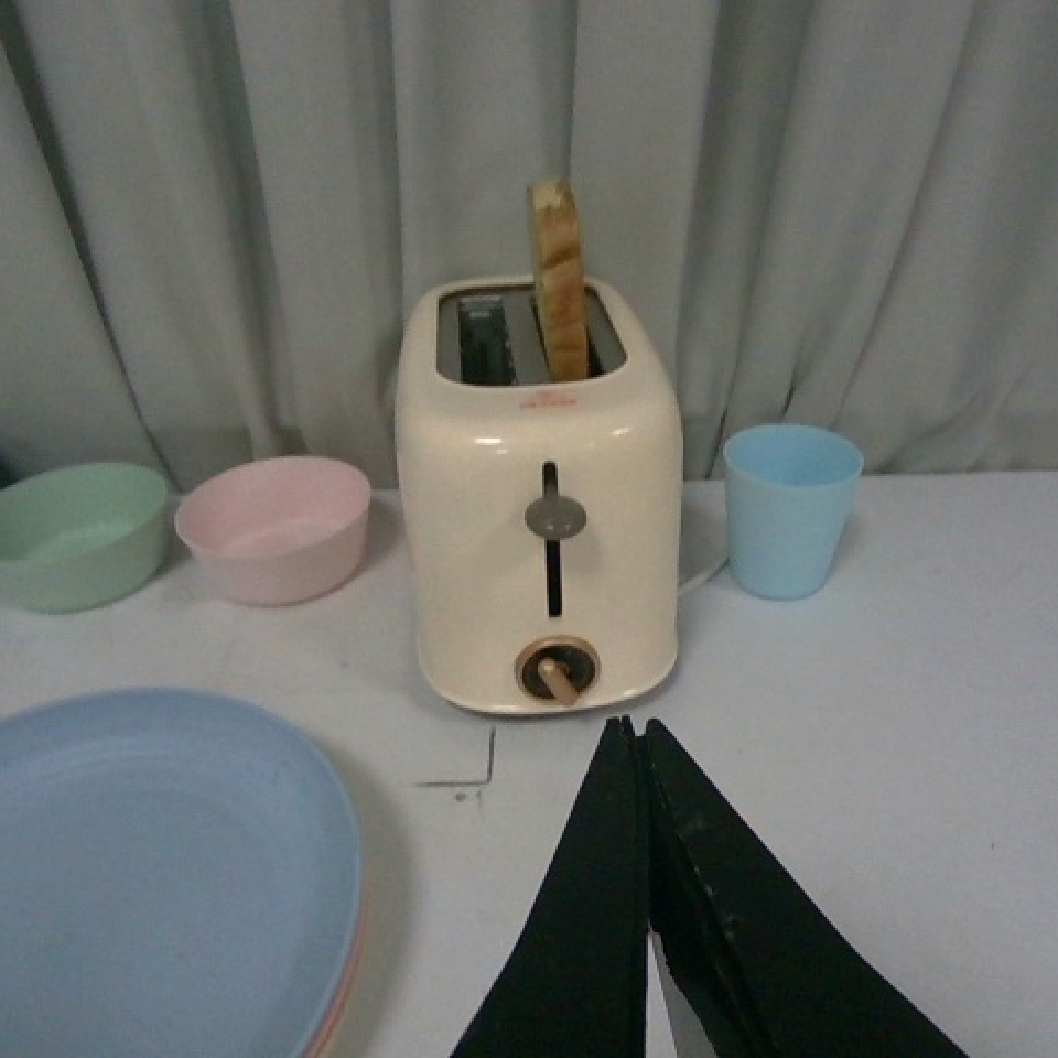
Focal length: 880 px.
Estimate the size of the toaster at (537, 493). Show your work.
Real span ≈ 20.8 cm
Opposite edges: (537, 316), (537, 713)
Span in pixels = 713 - 316 = 397 px
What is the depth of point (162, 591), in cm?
55.4
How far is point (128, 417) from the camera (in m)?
0.60
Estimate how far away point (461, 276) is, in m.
0.52
